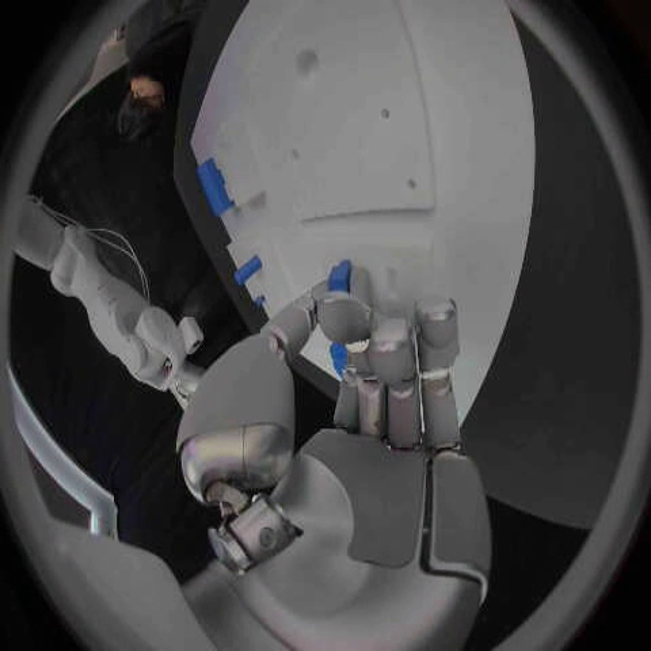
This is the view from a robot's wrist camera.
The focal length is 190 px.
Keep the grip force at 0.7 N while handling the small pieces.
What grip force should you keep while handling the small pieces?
0.7 N
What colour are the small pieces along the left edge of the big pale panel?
Blue
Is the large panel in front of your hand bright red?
No, the large panel is white or light grey.
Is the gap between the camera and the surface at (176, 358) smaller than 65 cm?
yes
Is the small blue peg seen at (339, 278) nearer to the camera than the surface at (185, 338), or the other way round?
the small blue peg seen at (339, 278)
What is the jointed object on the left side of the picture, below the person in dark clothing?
It looks like another light-coloured robotic arm or hand.
